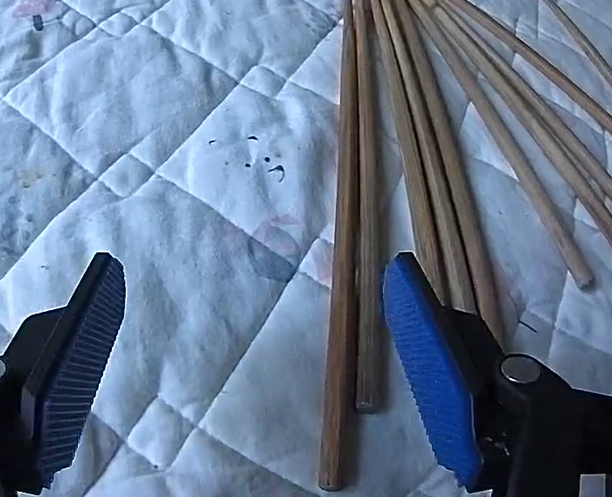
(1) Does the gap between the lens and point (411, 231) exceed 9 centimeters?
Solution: Yep
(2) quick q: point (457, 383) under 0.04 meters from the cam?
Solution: Nope
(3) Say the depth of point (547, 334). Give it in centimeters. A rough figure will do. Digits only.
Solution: 18
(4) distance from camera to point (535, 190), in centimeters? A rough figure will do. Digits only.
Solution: 21
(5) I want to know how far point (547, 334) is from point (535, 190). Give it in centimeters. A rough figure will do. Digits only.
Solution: 6
